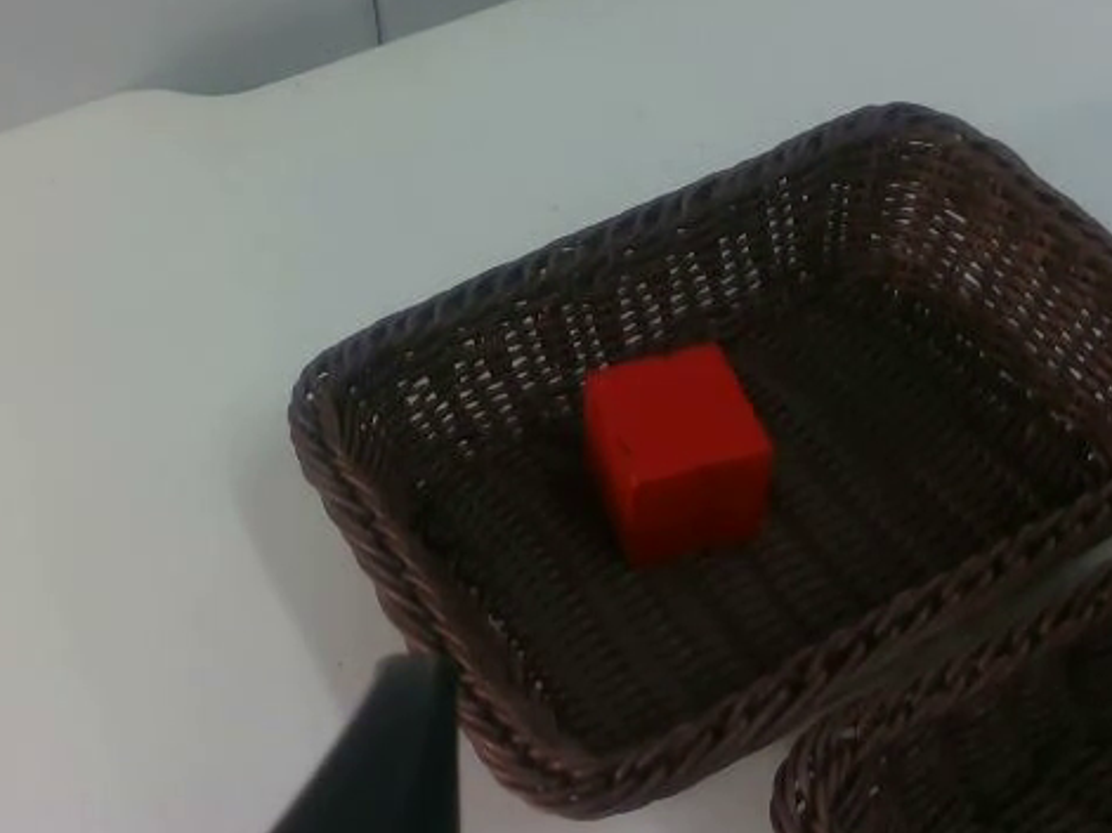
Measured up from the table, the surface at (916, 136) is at 6.6 cm.
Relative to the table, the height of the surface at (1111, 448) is 2.1 cm.
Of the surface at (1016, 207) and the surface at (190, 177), the surface at (1016, 207) is higher.
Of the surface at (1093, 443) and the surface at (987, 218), the surface at (1093, 443) is lower.
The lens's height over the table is 45.1 cm.
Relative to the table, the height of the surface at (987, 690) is 5.5 cm.
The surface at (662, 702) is 1.5 cm above the table.
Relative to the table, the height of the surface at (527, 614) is 1.5 cm.
